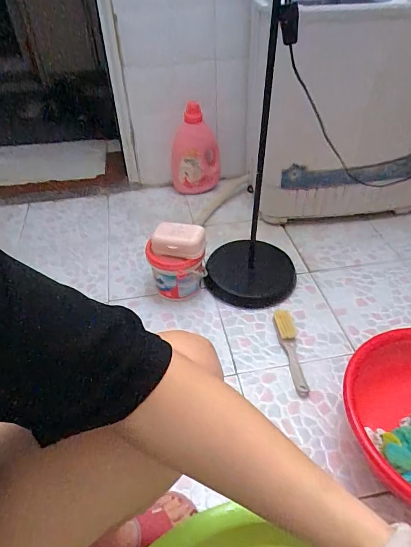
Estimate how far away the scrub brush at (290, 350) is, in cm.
93.2
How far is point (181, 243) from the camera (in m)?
0.983
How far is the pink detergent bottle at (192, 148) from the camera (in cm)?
140.2
